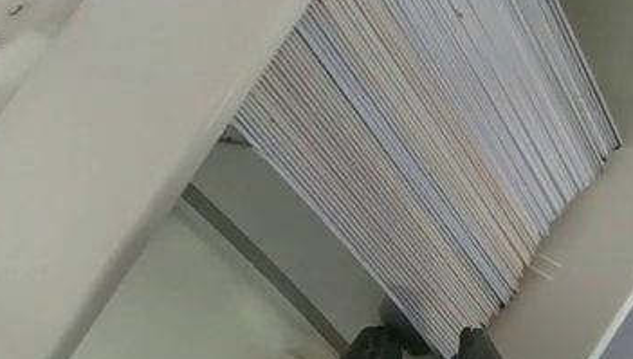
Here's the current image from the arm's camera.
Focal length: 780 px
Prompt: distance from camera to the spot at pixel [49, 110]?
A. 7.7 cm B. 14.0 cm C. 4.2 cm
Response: B

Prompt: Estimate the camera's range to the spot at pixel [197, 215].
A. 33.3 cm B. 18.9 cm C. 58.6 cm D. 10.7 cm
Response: B

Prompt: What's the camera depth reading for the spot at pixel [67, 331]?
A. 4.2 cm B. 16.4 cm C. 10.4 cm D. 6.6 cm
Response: C

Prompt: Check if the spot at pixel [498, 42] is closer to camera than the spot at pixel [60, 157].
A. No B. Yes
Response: A

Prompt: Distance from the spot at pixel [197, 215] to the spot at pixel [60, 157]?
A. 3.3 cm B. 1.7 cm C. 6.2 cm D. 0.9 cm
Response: C

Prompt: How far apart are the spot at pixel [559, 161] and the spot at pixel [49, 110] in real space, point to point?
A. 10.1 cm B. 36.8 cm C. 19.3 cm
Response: A

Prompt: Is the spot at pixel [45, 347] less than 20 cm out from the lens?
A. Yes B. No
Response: A

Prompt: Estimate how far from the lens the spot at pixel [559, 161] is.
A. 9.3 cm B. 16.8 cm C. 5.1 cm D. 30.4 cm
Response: B

